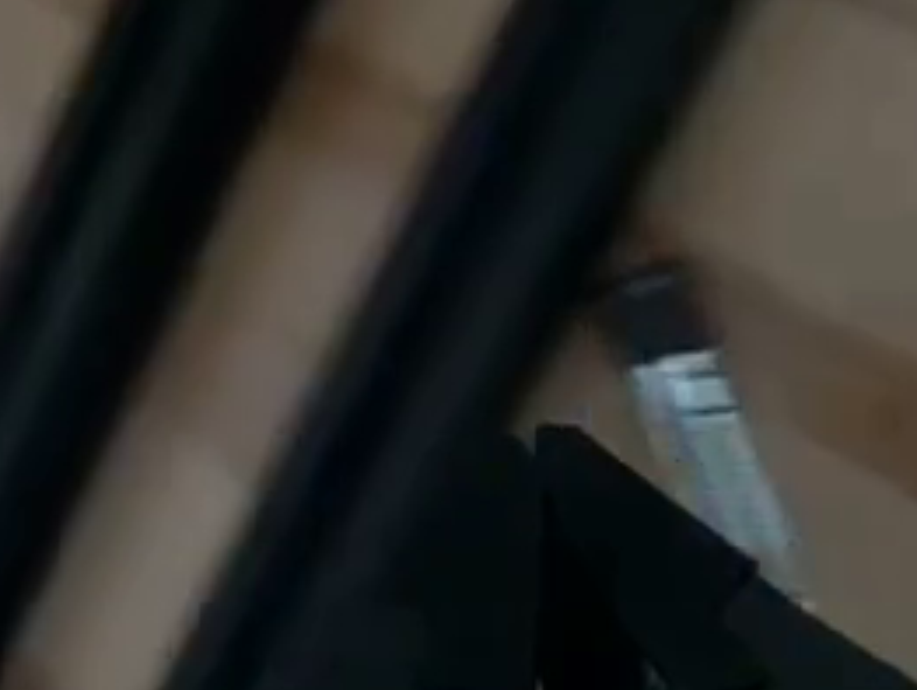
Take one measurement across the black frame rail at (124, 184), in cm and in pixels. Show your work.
Real span ≈ 2.5 cm
Edge pixels: (46, 147), (210, 226)
Span in the image = √((210 - 46)² + (226 - 147)²) = 182 px
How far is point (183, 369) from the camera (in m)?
0.170
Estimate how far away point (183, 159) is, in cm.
15.6
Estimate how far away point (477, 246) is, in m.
0.130
